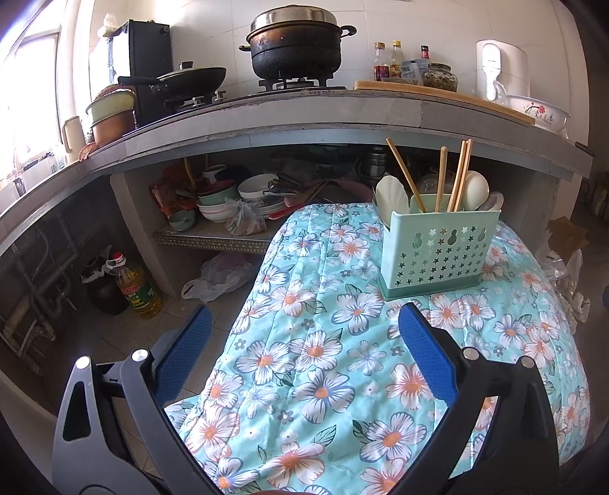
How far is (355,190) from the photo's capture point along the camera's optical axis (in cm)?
77.3

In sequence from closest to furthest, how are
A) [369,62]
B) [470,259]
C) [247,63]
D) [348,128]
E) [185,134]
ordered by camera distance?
1. [470,259]
2. [348,128]
3. [185,134]
4. [369,62]
5. [247,63]

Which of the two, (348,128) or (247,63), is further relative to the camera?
(247,63)

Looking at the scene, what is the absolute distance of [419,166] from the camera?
2.489 feet

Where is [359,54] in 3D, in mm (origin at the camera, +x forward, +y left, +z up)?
(704, -218, 760)

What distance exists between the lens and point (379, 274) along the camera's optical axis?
0.378 meters

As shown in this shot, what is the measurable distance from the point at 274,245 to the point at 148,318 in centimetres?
88.5

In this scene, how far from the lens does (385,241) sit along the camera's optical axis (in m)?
0.324

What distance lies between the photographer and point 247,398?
0.715ft

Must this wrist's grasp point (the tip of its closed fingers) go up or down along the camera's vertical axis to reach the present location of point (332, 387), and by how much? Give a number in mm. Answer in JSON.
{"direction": "down", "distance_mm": 129}

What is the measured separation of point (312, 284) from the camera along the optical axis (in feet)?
1.175

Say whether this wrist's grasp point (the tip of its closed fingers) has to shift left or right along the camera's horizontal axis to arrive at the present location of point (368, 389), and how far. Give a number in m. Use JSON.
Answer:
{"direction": "right", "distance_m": 0.071}

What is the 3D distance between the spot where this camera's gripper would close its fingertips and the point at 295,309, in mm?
199

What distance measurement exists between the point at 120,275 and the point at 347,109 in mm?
1047

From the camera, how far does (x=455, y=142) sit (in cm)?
39.3

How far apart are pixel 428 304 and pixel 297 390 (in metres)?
0.223

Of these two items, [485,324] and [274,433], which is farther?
[485,324]

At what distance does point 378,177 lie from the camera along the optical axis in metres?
0.854

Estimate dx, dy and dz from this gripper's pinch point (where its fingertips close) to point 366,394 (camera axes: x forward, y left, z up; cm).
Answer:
(8.4, -6.8, -13.6)

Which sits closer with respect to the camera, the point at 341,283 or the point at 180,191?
the point at 341,283

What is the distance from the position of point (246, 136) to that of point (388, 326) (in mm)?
471

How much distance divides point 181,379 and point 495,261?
0.503 metres

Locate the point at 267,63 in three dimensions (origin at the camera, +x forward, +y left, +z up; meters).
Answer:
(0.492, 0.104, 0.485)

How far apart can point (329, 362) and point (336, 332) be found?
4.6cm

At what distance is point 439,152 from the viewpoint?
2.602ft

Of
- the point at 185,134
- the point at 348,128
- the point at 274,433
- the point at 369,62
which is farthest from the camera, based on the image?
the point at 369,62

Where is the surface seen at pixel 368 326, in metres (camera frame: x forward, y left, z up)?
(0.294, -0.085, -0.114)
